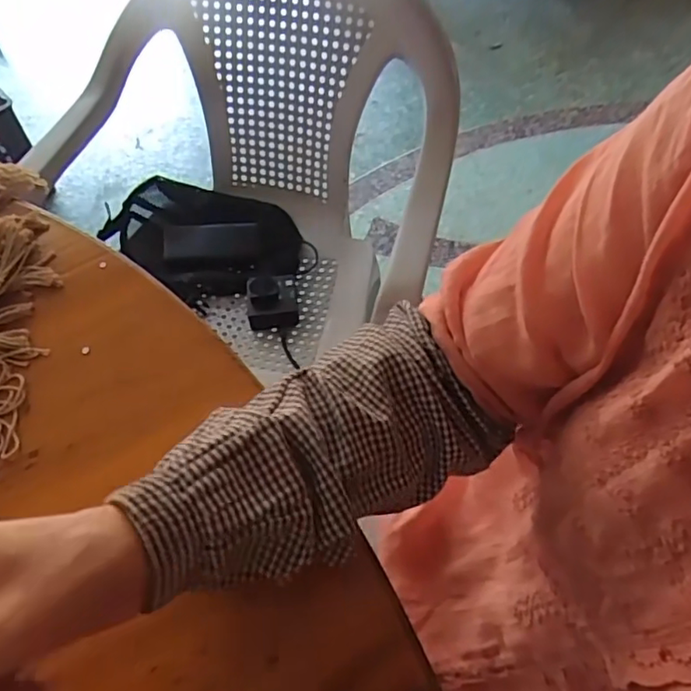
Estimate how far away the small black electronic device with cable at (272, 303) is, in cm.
87.1
